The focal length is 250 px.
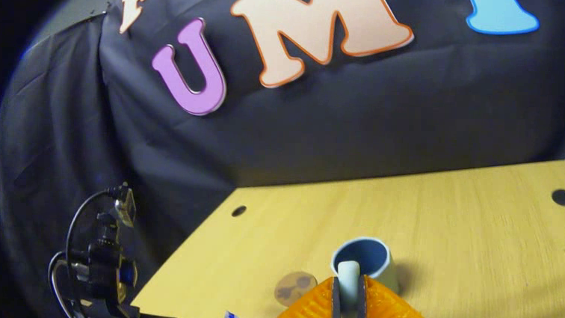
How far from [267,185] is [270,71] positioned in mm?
402

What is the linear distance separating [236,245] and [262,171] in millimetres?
271

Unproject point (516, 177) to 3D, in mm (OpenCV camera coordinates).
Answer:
(455, 31, 311)

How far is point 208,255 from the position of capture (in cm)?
57.0

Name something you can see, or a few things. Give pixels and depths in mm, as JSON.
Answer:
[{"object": "cup", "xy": [348, 275], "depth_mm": 119}]

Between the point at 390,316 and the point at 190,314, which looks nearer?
the point at 390,316

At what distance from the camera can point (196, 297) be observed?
433 mm

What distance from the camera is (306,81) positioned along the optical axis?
0.533 m

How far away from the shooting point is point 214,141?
2.523 ft

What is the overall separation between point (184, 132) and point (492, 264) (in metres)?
0.923

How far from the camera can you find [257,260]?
478 millimetres

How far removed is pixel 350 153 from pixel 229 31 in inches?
19.24

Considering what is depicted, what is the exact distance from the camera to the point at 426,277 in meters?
0.256

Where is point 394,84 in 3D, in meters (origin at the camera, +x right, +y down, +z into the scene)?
(0.218, -0.181, 0.437)

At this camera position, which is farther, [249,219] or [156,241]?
[156,241]

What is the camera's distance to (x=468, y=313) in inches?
6.63

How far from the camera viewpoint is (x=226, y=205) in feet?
2.675

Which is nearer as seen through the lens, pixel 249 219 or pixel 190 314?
pixel 190 314
